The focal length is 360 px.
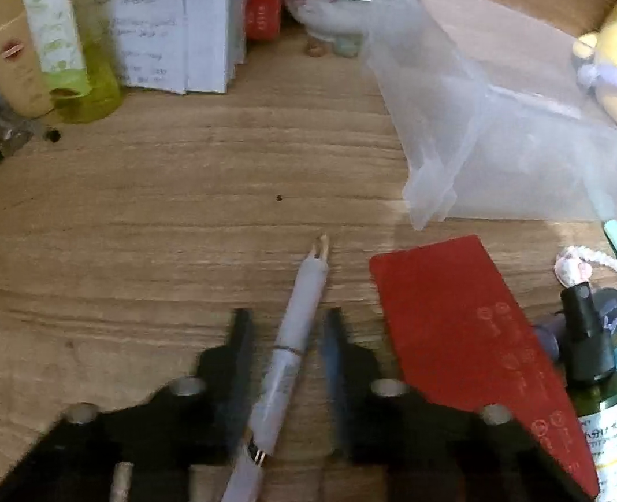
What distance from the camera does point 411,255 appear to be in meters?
0.15

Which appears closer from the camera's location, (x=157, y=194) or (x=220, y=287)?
(x=220, y=287)

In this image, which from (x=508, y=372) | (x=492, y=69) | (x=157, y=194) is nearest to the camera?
(x=508, y=372)

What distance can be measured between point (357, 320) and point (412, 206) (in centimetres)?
6.5

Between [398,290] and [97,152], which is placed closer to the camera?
[398,290]

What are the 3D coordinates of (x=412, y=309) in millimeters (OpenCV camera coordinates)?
(40, 22, 131)

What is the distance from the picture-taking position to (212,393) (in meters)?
0.08

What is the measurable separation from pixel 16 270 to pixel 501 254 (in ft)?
0.79

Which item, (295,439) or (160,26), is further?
(160,26)

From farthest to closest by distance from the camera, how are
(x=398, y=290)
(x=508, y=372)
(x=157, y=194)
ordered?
(x=157, y=194), (x=398, y=290), (x=508, y=372)

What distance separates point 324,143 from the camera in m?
0.19

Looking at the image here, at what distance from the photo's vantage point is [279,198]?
0.17 meters

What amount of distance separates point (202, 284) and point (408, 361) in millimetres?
84

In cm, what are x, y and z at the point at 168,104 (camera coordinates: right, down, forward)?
(-8.7, -9.2, 19.7)

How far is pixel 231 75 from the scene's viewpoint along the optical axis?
210 mm

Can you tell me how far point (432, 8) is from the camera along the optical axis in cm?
20.1

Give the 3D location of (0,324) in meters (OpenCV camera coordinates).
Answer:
(-0.137, 0.036, 0.112)

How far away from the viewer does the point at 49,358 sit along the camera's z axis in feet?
0.36

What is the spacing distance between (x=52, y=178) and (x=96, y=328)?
0.10 metres

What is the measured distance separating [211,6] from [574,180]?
213mm

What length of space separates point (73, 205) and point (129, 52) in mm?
105

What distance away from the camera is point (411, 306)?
132 mm

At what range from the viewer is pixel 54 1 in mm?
112
